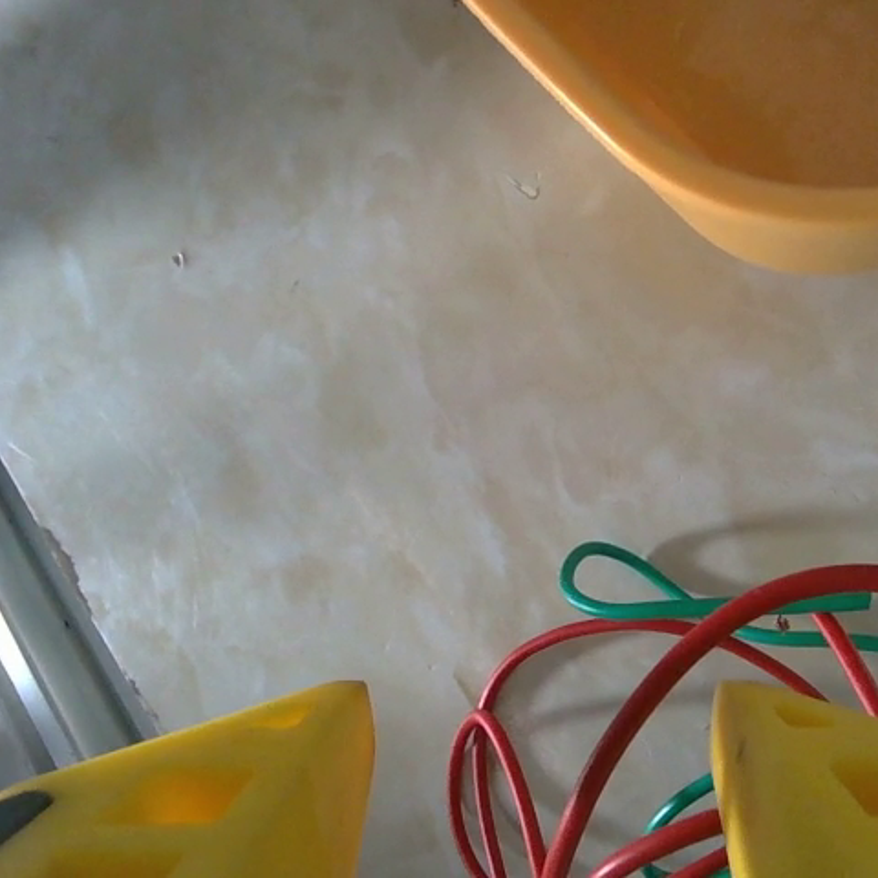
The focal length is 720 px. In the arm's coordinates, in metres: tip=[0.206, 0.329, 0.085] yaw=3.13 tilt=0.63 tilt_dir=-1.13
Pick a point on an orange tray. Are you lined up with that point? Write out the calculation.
Orange tray: at (824, 136)
Going straight down, the gripper lands at: (637, 636)
Error right in the image ≈ 0.044 m
Error up in the image ≈ 0.109 m
Image right, in the arm's axes = (cos(yaw), sin(yaw)) = (cos(3.13), sin(3.13)) = (-1.000, 0.012)
Image up, in the arm's axes = (-sin(yaw), cos(yaw)) = (-0.012, -1.000)
Move = error right × image right + error up × image up = 0.044 × (-1.000, 0.012) + 0.109 × (-0.012, -1.000) = (-0.045, -0.108) m
Goal = tip + move = (0.206, 0.329) + (-0.045, -0.108) = (0.161, 0.221) m
Length of the move = √((-0.045)² + (-0.108)²) = 0.117 m
Lined up (within 0.02 m)? 0.117 ≥ 0.02, so no
